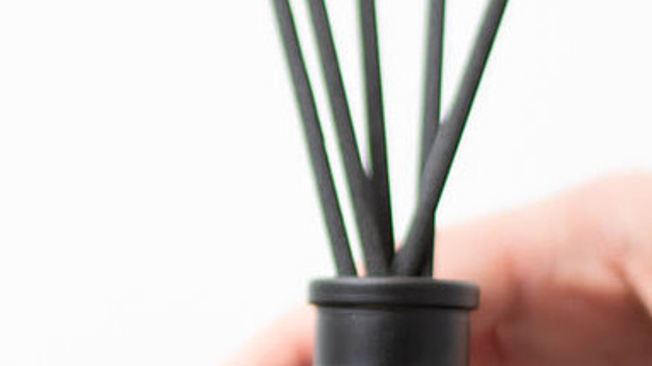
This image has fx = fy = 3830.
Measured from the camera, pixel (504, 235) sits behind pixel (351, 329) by 17 cm.
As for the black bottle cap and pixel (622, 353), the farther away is pixel (622, 353).
